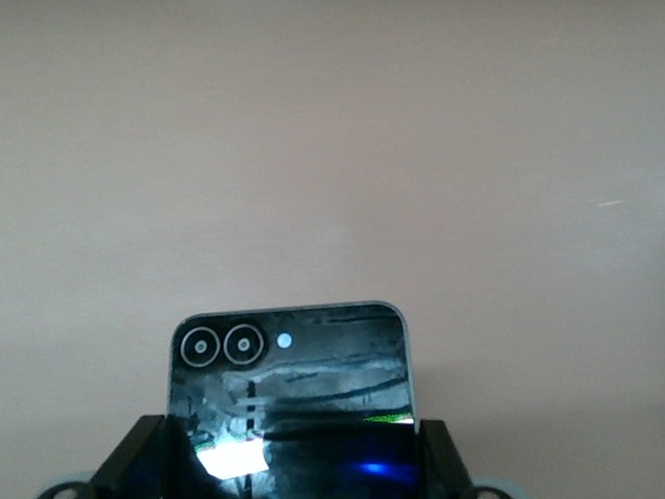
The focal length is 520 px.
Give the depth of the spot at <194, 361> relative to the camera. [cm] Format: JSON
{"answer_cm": 15.5}
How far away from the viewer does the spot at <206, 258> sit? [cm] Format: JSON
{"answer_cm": 34.8}
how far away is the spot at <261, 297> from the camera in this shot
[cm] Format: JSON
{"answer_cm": 34.5}
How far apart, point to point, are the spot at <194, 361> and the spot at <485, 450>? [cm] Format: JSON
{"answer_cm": 24.8}
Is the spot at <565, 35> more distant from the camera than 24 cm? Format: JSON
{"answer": true}
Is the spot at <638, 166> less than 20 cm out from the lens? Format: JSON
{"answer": false}
